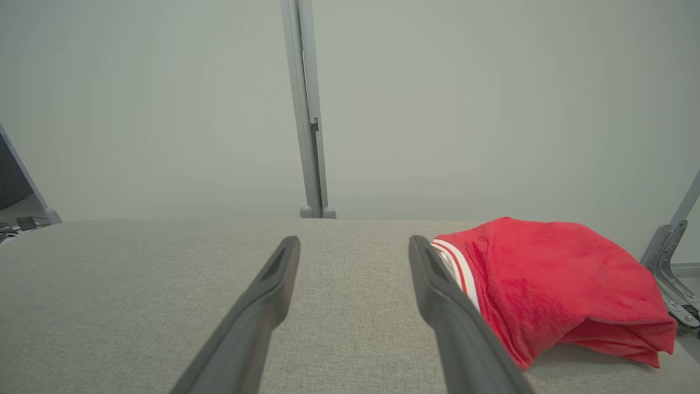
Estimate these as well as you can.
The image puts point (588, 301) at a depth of 20.8 centimetres.
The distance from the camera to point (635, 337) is 22.2 centimetres.
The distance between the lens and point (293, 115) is 72.7 centimetres.
